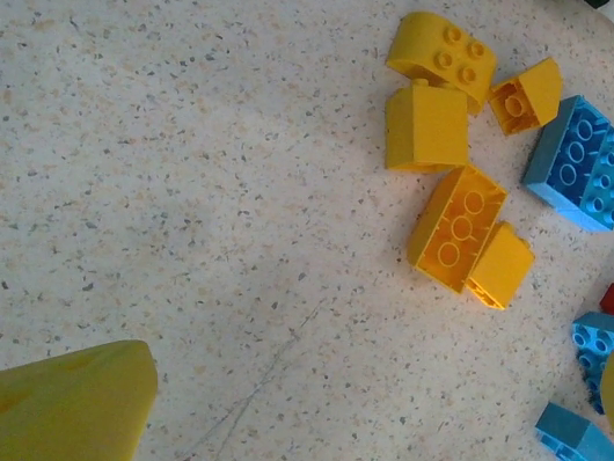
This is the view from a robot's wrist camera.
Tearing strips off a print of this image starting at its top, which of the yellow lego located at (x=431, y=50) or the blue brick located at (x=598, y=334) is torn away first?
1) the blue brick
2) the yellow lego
2) the yellow lego
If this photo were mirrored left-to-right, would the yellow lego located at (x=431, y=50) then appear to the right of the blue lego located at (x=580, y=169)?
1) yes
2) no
1) yes
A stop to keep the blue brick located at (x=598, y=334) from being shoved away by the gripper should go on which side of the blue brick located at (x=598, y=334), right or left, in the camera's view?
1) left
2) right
2) right
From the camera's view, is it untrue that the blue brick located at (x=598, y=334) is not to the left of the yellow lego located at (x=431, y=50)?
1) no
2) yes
1) no
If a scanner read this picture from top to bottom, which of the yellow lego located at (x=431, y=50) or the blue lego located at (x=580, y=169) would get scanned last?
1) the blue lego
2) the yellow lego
1) the blue lego
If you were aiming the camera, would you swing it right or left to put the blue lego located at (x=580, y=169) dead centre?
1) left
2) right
2) right
